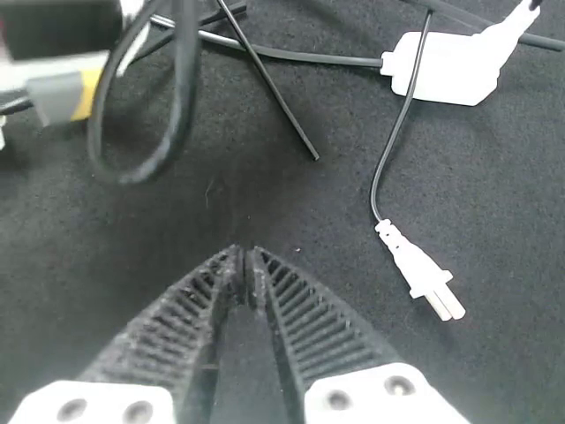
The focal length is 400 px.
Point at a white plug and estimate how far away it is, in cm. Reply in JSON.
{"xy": [426, 278], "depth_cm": 18.0}
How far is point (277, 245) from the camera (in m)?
0.191
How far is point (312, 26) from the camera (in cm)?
22.0
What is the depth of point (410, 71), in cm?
20.3
